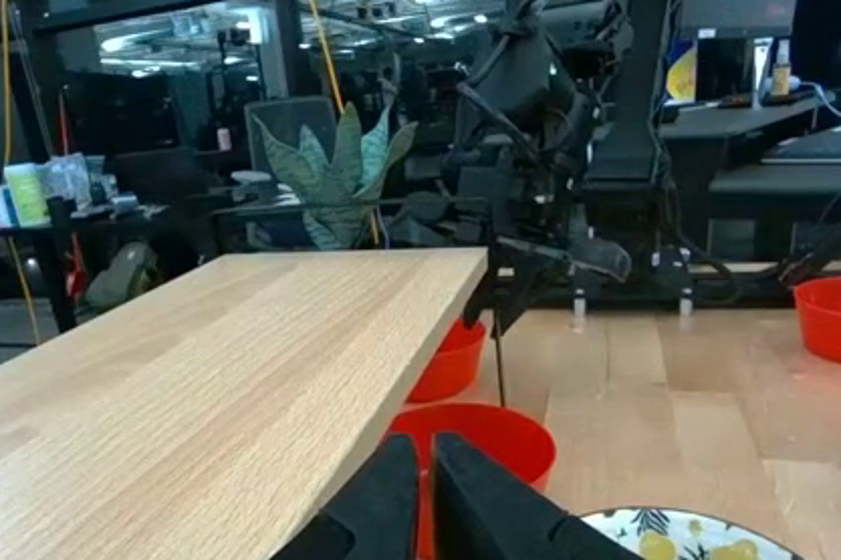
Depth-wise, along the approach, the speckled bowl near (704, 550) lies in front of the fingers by 14.9 cm.
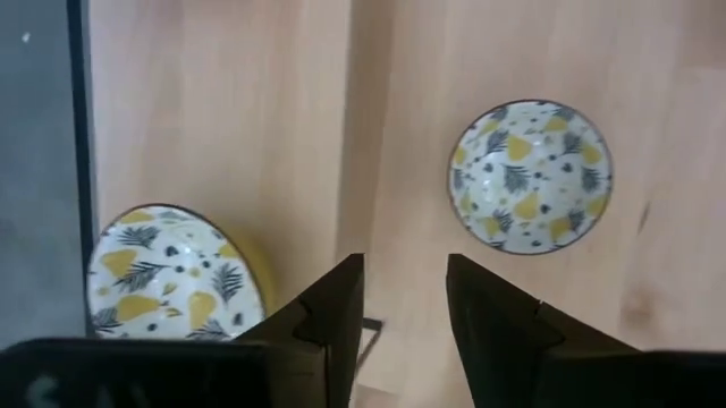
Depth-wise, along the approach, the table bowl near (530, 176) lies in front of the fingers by 22.5 cm.
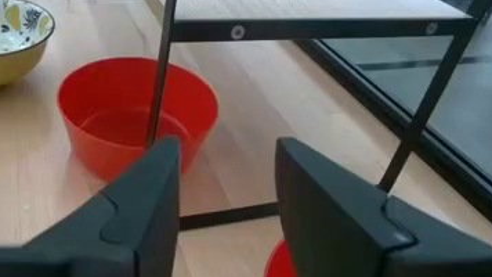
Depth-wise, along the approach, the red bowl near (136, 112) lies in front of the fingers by 24.1 cm.
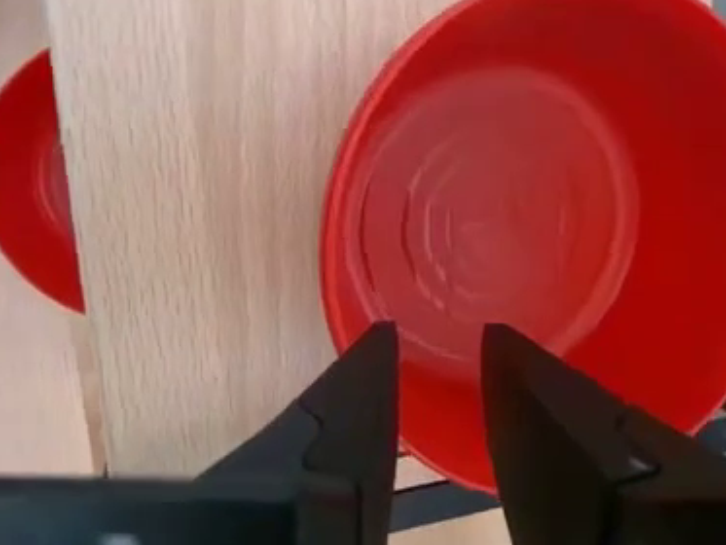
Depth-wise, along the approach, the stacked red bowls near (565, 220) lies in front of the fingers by 8.6 cm.
